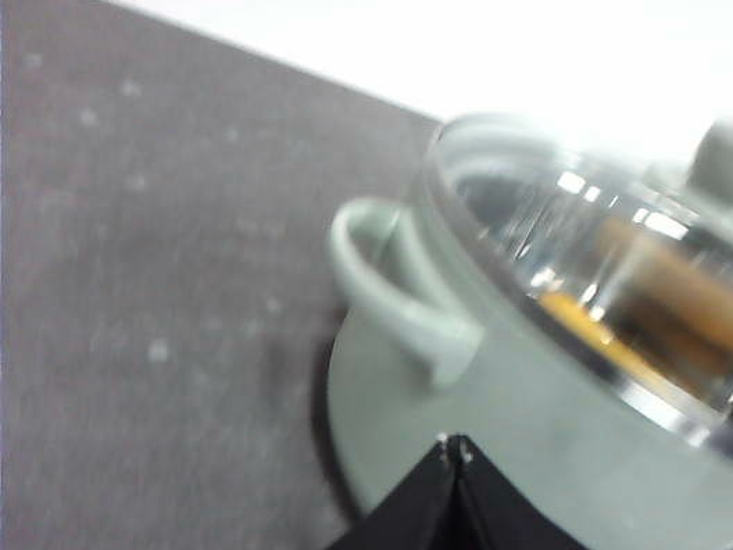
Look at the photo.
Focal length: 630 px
Q1. gap between jaw tips and the steamer at column 528, row 414?
A) 3 centimeters B) 7 centimeters C) 14 centimeters
A1. B

Q2. remaining fingertip advance to the handle at column 399, row 315?
A) 14 centimeters B) 7 centimeters C) 2 centimeters D) 3 centimeters
A2. B

